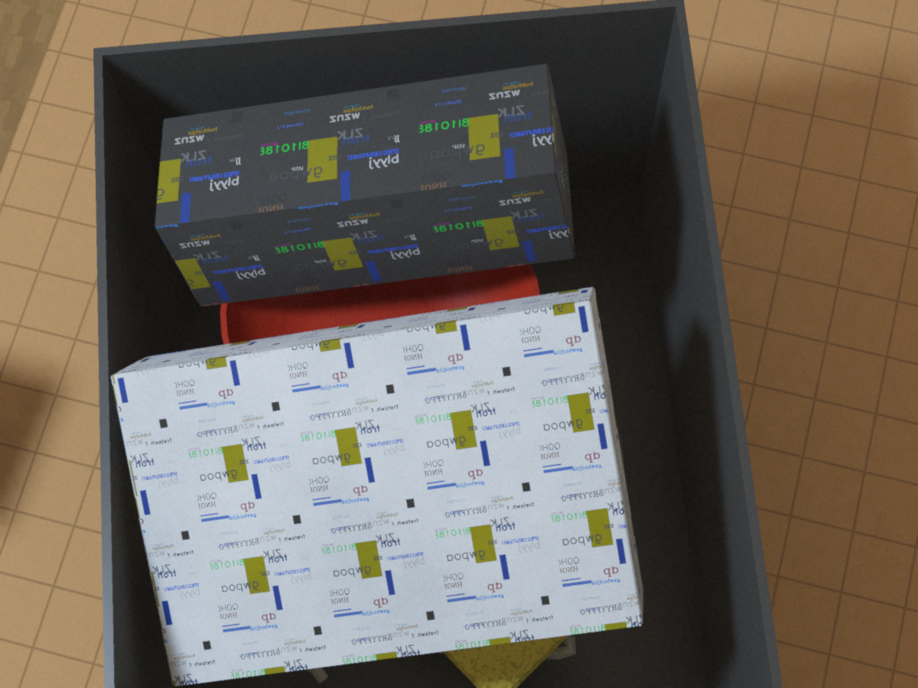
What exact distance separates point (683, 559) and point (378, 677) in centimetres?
18.9

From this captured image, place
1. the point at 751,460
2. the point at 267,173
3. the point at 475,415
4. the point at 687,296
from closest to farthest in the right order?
1. the point at 475,415
2. the point at 267,173
3. the point at 687,296
4. the point at 751,460

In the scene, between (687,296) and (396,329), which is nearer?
(396,329)

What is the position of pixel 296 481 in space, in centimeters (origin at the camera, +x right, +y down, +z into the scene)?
(-7.5, 6.4, 80.1)

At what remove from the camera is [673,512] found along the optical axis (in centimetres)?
101.0

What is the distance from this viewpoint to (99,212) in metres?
0.84

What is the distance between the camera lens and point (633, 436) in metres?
1.02

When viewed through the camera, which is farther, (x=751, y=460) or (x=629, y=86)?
(x=751, y=460)

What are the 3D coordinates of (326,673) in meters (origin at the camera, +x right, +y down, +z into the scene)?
(-0.076, 0.188, 0.984)

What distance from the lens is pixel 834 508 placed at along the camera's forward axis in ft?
3.33

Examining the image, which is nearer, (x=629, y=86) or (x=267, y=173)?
(x=267, y=173)

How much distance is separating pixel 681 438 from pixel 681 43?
0.24m

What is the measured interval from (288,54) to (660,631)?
387mm

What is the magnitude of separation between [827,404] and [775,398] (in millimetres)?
31

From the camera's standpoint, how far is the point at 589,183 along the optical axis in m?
1.07

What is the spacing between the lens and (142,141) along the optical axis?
3.171 ft

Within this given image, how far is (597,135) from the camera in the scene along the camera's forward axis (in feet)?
3.31

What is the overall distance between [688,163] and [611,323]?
0.19 m

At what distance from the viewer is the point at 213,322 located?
3.460 feet

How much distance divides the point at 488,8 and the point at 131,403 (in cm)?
44.2

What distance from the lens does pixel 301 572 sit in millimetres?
807

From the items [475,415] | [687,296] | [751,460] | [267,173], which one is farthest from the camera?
[751,460]

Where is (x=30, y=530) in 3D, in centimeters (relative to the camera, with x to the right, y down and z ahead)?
(-25.3, 11.1, 102.0)
